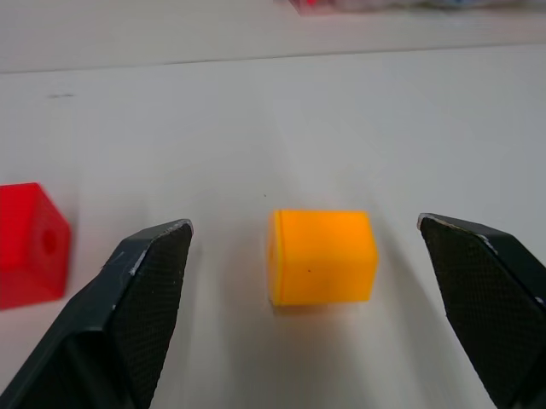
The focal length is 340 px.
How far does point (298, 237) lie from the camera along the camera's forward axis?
9.8 centimetres

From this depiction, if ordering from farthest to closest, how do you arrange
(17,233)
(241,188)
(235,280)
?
(241,188) → (235,280) → (17,233)

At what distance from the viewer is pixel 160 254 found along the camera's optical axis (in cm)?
7.7

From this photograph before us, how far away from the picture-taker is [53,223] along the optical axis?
107 millimetres

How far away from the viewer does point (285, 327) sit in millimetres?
107

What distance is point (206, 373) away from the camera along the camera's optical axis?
3.77 inches

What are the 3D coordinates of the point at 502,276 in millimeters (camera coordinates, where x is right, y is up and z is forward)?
(45, -15, 65)

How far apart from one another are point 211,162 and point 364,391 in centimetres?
10.4

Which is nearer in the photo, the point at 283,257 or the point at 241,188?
the point at 283,257

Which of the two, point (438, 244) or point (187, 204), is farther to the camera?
point (187, 204)

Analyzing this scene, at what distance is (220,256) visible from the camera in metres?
0.120

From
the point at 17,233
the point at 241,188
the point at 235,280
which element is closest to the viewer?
the point at 17,233

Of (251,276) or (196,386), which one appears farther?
(251,276)

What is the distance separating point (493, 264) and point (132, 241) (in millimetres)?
78

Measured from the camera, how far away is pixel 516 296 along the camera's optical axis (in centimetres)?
6.2

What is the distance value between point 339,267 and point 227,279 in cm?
4.0

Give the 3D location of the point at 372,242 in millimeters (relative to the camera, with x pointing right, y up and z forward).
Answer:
(30, -12, 100)

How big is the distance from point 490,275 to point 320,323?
56mm

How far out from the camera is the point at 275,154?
0.156 metres

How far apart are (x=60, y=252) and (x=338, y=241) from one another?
0.090m

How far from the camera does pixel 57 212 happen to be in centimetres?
11.0

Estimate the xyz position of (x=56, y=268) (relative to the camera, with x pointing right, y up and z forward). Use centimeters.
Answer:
(-6.8, -2.1, 10.4)

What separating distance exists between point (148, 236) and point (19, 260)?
0.039 metres
